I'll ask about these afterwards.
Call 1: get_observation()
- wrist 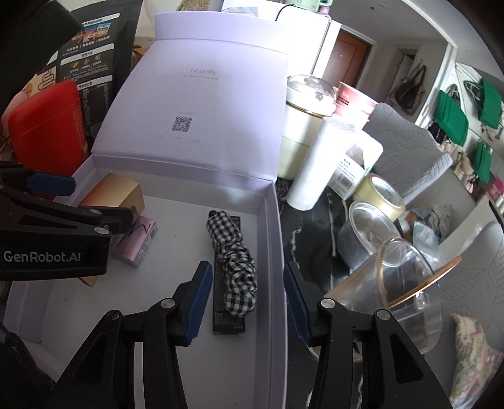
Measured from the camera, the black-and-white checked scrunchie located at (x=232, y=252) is 0.142 metres away.
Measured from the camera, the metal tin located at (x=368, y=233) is 0.245 metres away.
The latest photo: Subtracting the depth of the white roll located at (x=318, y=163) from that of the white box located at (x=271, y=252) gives -0.054 metres.
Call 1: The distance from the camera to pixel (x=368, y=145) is 0.258 metres.
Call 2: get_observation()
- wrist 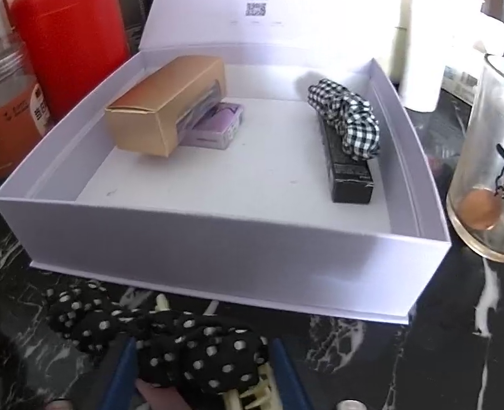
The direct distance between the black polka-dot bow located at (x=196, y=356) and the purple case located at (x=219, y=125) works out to 0.186 metres.
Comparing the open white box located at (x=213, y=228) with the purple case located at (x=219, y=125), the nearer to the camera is the open white box.
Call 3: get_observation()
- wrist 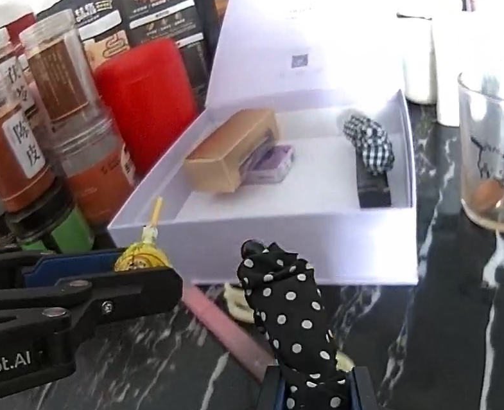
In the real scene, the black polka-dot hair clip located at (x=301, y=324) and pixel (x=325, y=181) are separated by 0.254 metres, point to point.
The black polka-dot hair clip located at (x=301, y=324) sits 0.117 metres from the camera.
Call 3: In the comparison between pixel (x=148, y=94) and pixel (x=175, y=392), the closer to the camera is pixel (x=175, y=392).
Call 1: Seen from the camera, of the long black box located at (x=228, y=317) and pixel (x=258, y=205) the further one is pixel (x=258, y=205).
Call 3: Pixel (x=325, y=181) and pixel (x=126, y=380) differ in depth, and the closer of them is pixel (x=126, y=380).
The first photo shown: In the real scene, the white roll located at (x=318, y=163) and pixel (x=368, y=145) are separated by 0.134 metres, point to point.
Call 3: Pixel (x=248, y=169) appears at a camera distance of 0.366 metres.
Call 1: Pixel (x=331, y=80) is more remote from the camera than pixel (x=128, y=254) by 2.466 metres.
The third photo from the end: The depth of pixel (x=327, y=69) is 2.485 metres.
